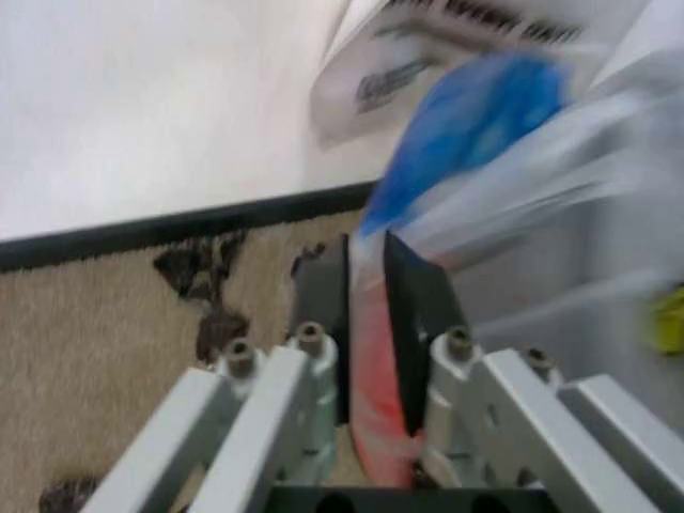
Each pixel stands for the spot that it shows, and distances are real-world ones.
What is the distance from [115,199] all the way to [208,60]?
0.676 ft

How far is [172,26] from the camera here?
0.300 meters

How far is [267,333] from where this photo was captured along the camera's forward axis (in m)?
0.505

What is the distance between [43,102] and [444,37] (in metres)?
0.387

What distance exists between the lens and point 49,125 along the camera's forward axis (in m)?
0.338

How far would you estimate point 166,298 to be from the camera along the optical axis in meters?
0.494

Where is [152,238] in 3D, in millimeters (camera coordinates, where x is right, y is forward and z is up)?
(-273, 503, 25)

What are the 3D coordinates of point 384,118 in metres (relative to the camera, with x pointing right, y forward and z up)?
(0.049, 0.390, 0.120)

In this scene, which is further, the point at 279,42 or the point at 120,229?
the point at 120,229

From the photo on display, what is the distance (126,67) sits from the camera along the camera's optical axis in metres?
0.317

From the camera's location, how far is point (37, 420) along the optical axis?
0.418 m

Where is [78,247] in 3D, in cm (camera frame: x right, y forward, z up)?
(-36.1, 47.5, 1.5)

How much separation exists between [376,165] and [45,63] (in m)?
0.390

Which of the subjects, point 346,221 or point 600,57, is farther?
point 346,221

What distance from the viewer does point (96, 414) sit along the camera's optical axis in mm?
431

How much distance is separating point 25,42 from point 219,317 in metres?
0.303

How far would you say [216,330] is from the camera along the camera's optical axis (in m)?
0.491

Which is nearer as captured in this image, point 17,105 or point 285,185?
point 17,105

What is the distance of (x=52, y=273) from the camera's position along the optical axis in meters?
0.479

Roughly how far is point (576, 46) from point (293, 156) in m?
0.329

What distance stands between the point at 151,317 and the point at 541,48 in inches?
20.97
